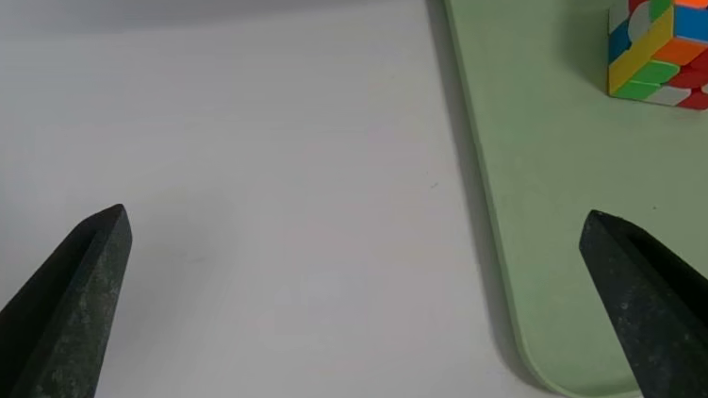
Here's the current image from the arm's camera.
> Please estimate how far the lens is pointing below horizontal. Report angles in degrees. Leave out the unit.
71
